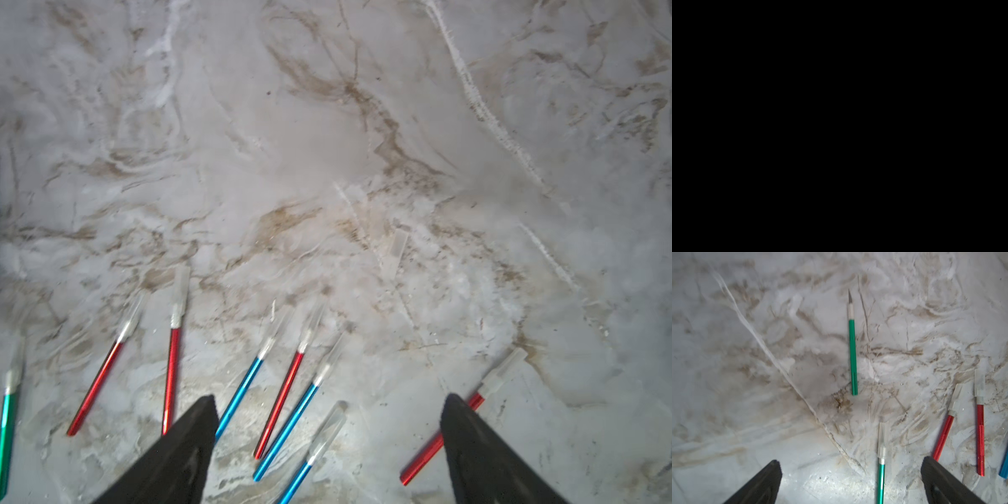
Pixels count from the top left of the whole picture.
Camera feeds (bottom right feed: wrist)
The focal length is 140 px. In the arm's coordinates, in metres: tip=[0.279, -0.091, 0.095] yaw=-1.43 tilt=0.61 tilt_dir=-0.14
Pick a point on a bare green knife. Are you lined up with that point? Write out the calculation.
Bare green knife: at (852, 351)
Where the gripper would land if it went straight down: (835, 435)
Gap right in the image: about 0.019 m
Gap up in the image: about 0.100 m
Image right, in the arm's axes = (cos(yaw), sin(yaw)) = (cos(-1.43), sin(-1.43)) = (0.140, -0.990)
Image up, in the arm's axes = (-sin(yaw), cos(yaw)) = (0.990, 0.140)
Move = gap right * image right + gap up * image up = 0.019 * (0.140, -0.990) + 0.100 * (0.990, 0.140) = (0.102, -0.005) m
New position = tip + move = (0.279, -0.091) + (0.102, -0.005) = (0.381, -0.096) m
Length of the move = sqrt(0.102^2 + (-0.005)^2) = 0.102 m
Lined up (within 0.02 m)? 0.102 >= 0.02, so no
